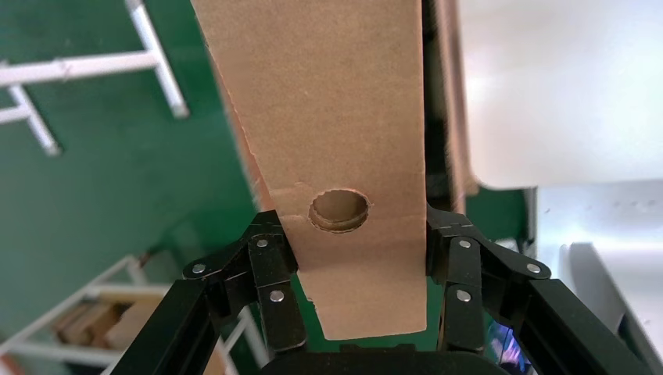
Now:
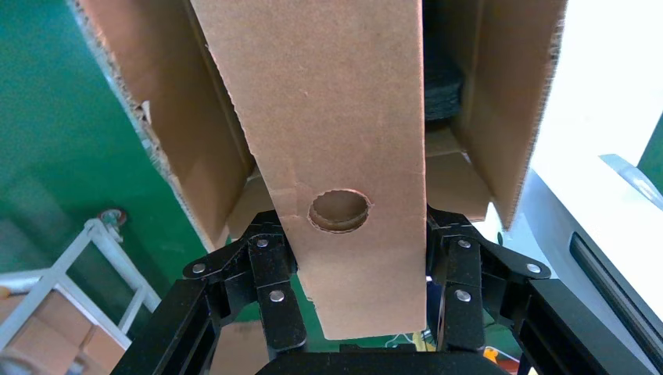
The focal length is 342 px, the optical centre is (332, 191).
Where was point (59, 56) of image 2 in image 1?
[218, 139]
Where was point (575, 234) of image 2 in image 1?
[626, 312]
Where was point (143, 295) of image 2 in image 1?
[244, 324]
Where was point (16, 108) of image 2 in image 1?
[188, 173]
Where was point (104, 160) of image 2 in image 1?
[234, 212]
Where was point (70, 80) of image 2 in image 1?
[222, 155]
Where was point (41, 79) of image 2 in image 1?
[206, 154]
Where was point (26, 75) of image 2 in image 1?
[198, 151]
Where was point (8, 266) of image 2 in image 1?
[161, 286]
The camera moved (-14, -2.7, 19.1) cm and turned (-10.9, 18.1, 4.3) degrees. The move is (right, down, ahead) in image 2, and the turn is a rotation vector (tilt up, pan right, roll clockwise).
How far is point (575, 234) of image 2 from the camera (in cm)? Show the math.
In image 1: (626, 312)
Lens distortion: small
With the camera's turn undone = (626, 312) rotated by (10.9, -18.1, -4.3) degrees = (472, 214)
Parallax in x = 472 - 575 = -103 px
Pixels from centre = 472 - 332 = 140 px
Depth = (focal length · move right - pixels from centre · move ahead) / parallax = (342 · (-14) - 140 · 19.1) / (-103) = (-4788 - 2674) / (-103) = -7462 / (-103) = 72.4 cm
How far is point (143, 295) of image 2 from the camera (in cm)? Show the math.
In image 1: (244, 324)
Lens distortion: small
With the camera's turn undone = (244, 324) rotated by (10.9, -18.1, -4.3) degrees = (133, 277)
Parallax in y = 277 - 295 = -18 px
Pixels from centre = 277 - 191 = 86 px
Depth = (focal length · move down - pixels from centre · move ahead) / parallax = (342 · (-2.7) - 86 · 19.1) / (-18) = (-923.4 - 1642.6) / (-18) = -2566 / (-18) = 142.6 cm
